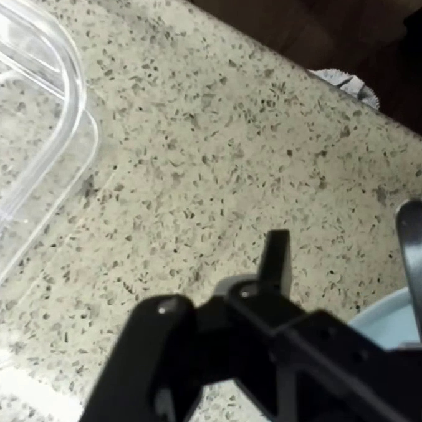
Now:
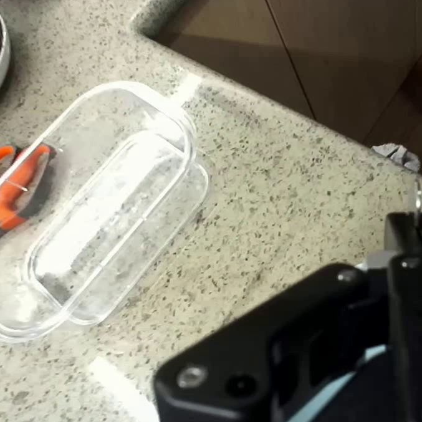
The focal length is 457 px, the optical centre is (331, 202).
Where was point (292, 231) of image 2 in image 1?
[240, 208]
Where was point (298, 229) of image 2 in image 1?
[250, 205]
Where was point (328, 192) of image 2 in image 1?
[289, 152]
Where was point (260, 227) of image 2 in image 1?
[192, 203]
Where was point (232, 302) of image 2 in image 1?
hidden
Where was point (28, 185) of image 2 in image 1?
out of view
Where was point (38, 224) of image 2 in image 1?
out of view
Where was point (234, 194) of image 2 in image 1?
[144, 152]
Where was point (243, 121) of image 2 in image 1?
[145, 34]
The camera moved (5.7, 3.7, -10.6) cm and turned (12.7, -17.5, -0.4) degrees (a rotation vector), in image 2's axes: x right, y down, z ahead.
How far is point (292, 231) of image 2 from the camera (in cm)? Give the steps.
In image 1: (240, 208)
Lens distortion: small
Without the rotation = (240, 208) rotated by (-12.7, 17.5, 0.4) degrees = (381, 311)
Disparity in x = 381 - 292 = 89 px
Pixels from centre = 381 - 331 = 50 px
Depth = (focal length * move right - pixels from centre * move ahead) / disparity = (457 * 5.7 - 50 * (-10.6)) / 89 = (2604.9 - (-530)) / 89 = 3134.9 / 89 = 35.2 cm
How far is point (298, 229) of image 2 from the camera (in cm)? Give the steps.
In image 1: (250, 205)
Lens distortion: small
Without the rotation = (250, 205) rotated by (-12.7, 17.5, 0.4) degrees = (391, 308)
Disparity in x = 391 - 298 = 93 px
Pixels from centre = 391 - 331 = 60 px
Depth = (focal length * move right - pixels from centre * move ahead) / disparity = (457 * 5.7 - 60 * (-10.6)) / 93 = (2604.9 - (-636)) / 93 = 3240.9 / 93 = 34.8 cm
